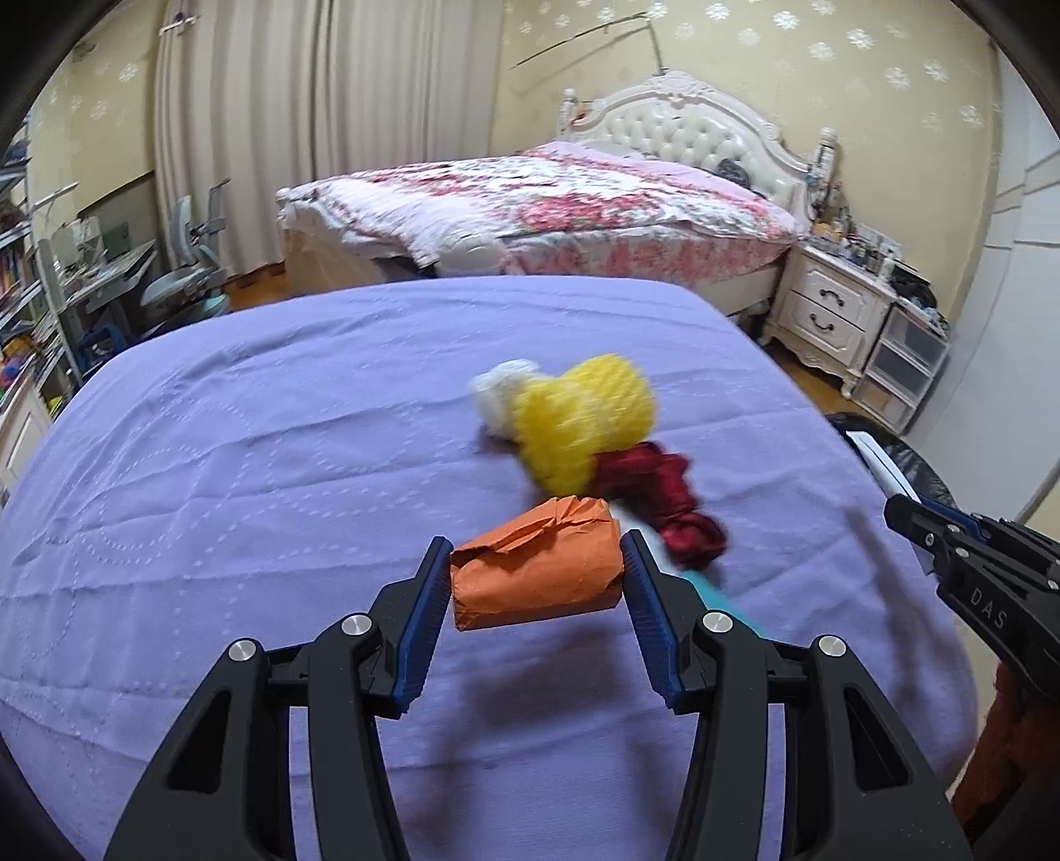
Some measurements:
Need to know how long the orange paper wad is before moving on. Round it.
about 5 cm
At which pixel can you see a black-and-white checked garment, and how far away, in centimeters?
I can't see the black-and-white checked garment here.
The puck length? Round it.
No puck in view, so I can't say.
